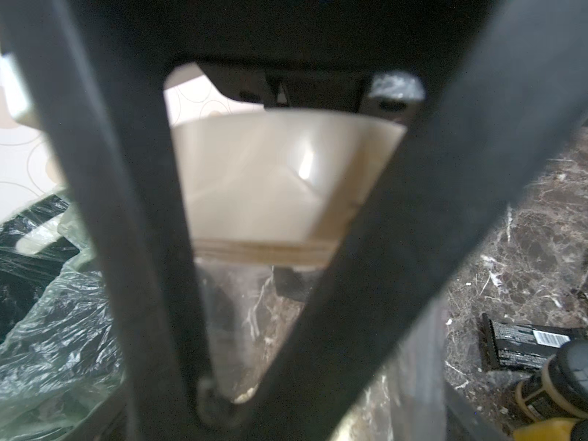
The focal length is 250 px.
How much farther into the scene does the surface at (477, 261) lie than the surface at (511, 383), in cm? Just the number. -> 8.4
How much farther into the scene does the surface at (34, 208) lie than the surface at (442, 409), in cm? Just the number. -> 18.2
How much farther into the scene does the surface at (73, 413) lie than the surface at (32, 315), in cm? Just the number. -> 2.1
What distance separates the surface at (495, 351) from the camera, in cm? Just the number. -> 26.7
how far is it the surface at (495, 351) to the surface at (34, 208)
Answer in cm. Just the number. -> 50.8
